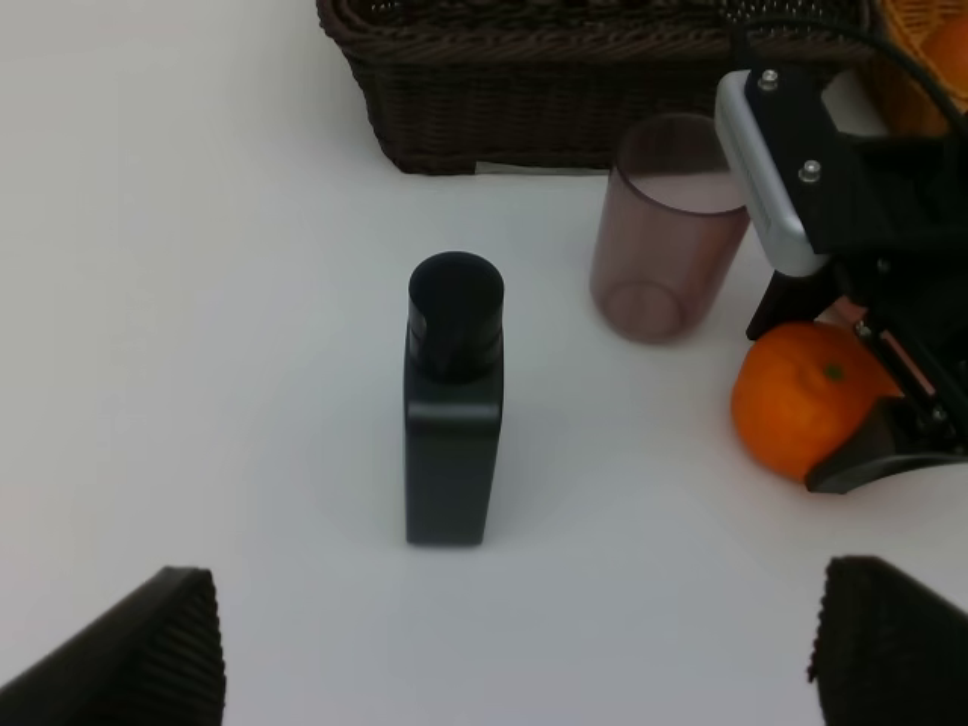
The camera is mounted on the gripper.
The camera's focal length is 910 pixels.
### Give the along-axis distance from the fingertip plane to the mauve cup. [metres] Roughly is fine. Reply in plain English.
The gripper's remaining advance to be level with the mauve cup is 0.29 m.

### quick check: the mauve cup left or right of the tool tip
Reply in plain English.
Relative to my fingers, the mauve cup is on my right.

